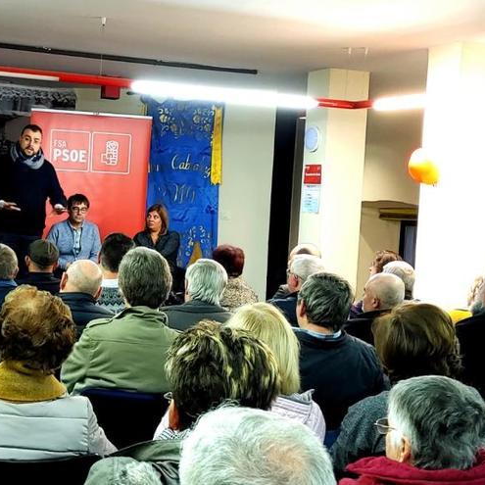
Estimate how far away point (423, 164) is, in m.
7.301
